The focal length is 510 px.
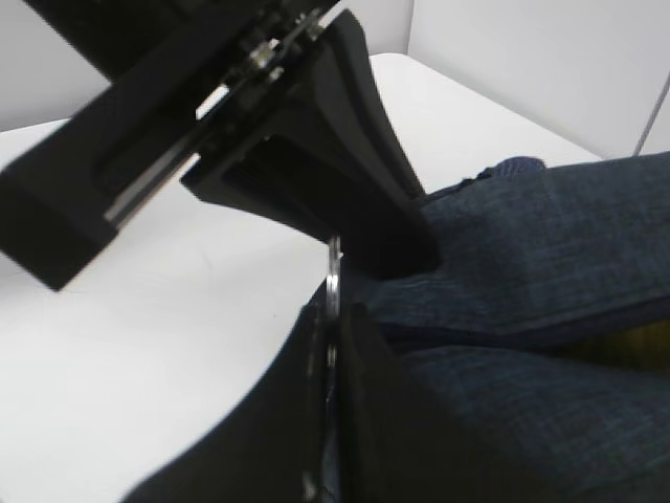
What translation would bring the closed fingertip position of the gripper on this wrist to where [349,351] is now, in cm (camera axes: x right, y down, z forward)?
(0.3, -0.4, -2.8)

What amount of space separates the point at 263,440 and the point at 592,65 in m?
0.673

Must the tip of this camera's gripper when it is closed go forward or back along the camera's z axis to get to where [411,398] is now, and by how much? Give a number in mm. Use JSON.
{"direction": "back", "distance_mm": 42}

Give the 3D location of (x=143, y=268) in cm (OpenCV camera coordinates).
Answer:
(-16.0, 3.0, 42.6)

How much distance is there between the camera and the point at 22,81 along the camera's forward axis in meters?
0.592

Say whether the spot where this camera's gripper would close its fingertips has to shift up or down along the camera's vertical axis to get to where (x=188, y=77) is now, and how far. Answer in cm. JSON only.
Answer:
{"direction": "up", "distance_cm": 6.1}

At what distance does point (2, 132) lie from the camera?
59.6 cm

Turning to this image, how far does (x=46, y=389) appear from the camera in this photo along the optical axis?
1.101 ft

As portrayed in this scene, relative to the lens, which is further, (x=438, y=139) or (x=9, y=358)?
(x=438, y=139)

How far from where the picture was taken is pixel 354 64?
15.2cm

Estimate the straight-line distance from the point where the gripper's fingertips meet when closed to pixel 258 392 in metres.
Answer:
0.042

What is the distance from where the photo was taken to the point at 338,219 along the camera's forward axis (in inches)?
6.39

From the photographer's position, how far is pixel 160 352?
36.0cm

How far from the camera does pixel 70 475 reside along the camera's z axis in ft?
0.951

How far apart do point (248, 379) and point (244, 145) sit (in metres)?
0.238

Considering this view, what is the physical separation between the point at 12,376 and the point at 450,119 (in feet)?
1.860

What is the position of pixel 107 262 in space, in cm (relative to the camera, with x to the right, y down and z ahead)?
(-19.3, 2.5, 43.3)

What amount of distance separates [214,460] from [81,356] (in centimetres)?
34.0

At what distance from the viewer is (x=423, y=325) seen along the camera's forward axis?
154mm

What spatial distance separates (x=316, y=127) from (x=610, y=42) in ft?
1.909

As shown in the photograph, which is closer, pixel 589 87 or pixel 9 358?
pixel 9 358

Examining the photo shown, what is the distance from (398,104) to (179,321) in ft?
1.564

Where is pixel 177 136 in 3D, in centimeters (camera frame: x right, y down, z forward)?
(-4.0, -2.4, 12.8)

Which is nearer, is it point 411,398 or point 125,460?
point 411,398

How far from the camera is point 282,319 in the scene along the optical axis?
1.259 feet

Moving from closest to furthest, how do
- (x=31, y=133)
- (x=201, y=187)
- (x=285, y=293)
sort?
(x=201, y=187) < (x=285, y=293) < (x=31, y=133)

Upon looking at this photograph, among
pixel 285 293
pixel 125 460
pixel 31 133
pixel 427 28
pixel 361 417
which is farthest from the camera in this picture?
pixel 427 28
